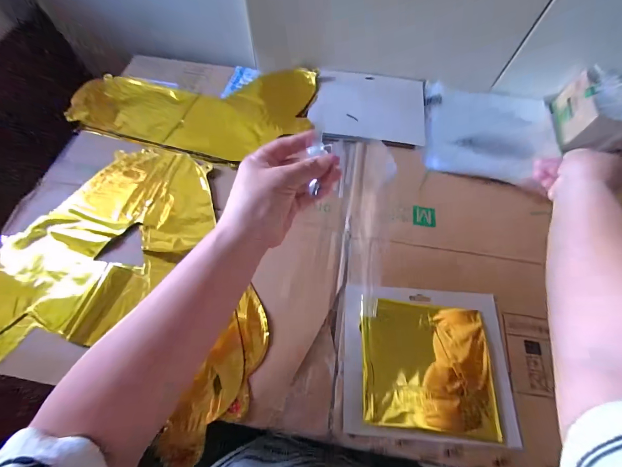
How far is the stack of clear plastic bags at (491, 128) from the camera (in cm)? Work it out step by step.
Opposite edges: (425, 127), (560, 149)
True size: about 23.3 cm
Size in the image = sqrt((560 - 425)^2 + (149 - 127)^2) = 137 px
Focal length: about 270 px
Distance = focal length * true size / size in the image = 270 * 23.3 / 137 = 45.9 cm
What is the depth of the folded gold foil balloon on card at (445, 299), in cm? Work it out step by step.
Opposite edges: (342, 366), (508, 367)
True size: about 19.6 cm
Size in the image = sqrt((508 - 342)^2 + (367 - 366)^2) = 166 px
Distance = focal length * true size / size in the image = 270 * 19.6 / 166 = 31.9 cm
